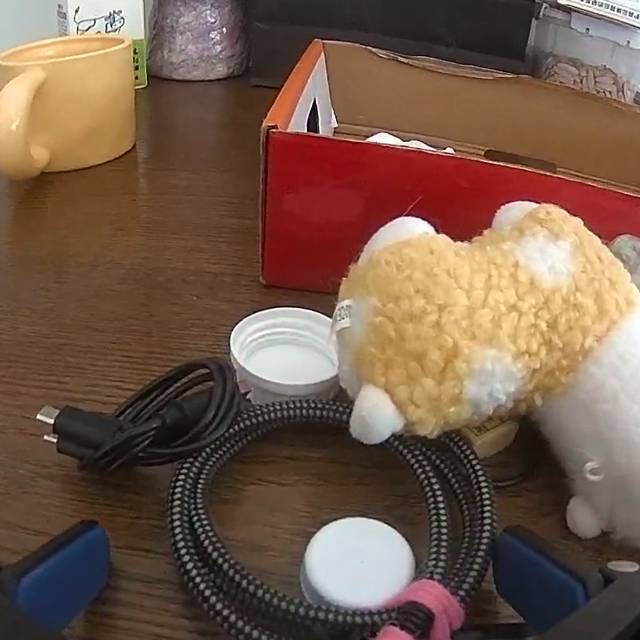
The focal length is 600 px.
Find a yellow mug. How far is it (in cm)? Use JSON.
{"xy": [63, 111], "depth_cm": 31.9}
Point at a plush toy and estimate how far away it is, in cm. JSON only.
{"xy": [527, 317], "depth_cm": 15.5}
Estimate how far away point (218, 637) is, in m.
0.141
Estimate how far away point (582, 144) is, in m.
0.397
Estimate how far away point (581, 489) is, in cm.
16.5
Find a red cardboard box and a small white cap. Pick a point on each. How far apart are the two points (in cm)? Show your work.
Red cardboard box: at (629, 168), depth ≈ 40.2 cm
Small white cap: at (357, 563), depth ≈ 14.9 cm
Offset across the image ≈ 32.7 cm
Depth offset = 40.2 − 14.9 = 25.3 cm
Total distance = √(offset across the image² + depth offset²) = √(32.7² + 25.3²) = 41.3 cm
